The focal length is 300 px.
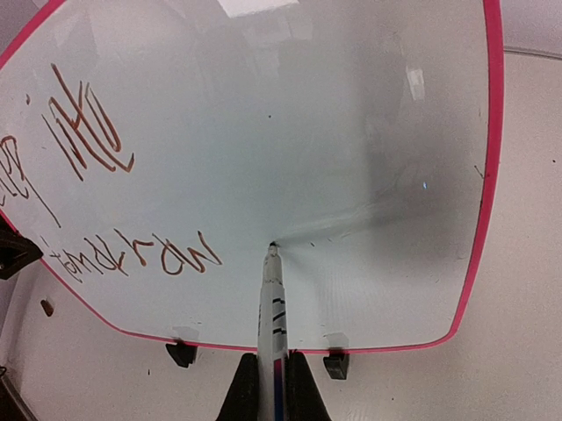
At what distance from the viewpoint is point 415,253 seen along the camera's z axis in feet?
0.448

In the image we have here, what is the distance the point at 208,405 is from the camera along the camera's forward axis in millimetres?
252

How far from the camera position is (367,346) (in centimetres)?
21.1

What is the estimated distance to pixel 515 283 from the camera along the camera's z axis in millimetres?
204

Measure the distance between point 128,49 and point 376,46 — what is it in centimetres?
8.8

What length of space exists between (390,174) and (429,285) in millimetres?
79

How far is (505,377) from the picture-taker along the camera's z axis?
0.173m

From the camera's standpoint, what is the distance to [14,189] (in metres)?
0.167

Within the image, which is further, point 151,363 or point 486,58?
point 151,363

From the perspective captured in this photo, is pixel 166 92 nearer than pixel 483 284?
Yes

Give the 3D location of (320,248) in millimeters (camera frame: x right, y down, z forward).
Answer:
(22, 18, 147)

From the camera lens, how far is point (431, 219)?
122 millimetres

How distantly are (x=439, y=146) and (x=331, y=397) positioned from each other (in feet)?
0.725

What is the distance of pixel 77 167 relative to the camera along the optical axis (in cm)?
14.0

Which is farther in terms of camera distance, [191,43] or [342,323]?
[342,323]

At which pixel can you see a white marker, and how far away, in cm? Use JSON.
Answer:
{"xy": [273, 303], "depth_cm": 11.3}

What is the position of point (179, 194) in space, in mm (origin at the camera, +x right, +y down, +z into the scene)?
(-45, -8, 139)

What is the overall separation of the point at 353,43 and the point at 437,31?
2.8 cm
